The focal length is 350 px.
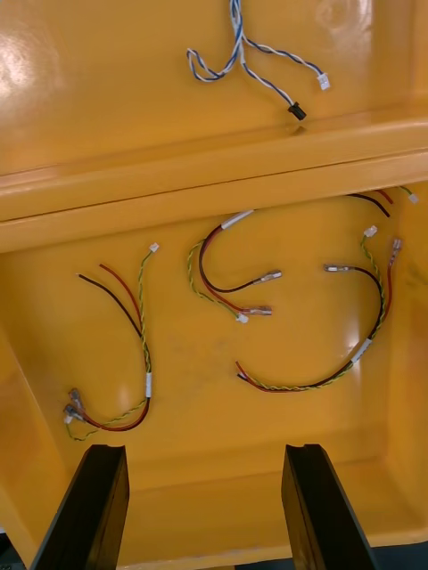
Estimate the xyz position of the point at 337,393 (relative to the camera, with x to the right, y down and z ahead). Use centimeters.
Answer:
(11.4, 9.5, 30.4)

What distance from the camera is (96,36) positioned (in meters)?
0.196

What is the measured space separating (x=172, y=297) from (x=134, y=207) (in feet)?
0.333

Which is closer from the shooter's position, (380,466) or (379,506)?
(379,506)

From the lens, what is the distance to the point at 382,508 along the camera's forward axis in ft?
0.989

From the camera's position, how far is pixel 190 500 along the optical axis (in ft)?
1.089

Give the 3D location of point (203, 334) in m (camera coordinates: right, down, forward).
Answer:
(-0.002, 0.039, 0.275)

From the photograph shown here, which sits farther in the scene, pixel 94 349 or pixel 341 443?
pixel 341 443

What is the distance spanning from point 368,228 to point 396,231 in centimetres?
2.0

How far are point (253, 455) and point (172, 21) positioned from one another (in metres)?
0.344

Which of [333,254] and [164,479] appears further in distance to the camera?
[164,479]

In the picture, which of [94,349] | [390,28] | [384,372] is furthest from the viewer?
[384,372]

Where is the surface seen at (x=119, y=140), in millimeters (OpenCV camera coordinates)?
(-54, -90, 218)

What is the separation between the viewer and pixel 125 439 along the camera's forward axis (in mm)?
316

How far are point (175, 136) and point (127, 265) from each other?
0.093 meters

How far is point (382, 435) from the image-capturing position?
1.072ft

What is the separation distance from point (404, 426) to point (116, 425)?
247 millimetres

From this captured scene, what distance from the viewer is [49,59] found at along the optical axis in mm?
199

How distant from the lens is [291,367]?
291 millimetres

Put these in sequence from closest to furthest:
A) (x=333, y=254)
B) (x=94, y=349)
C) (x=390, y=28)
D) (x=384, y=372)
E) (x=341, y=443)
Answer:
1. (x=390, y=28)
2. (x=333, y=254)
3. (x=94, y=349)
4. (x=384, y=372)
5. (x=341, y=443)

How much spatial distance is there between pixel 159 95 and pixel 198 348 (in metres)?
0.180

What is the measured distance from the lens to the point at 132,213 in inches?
6.82

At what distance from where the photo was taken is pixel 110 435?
31.4cm
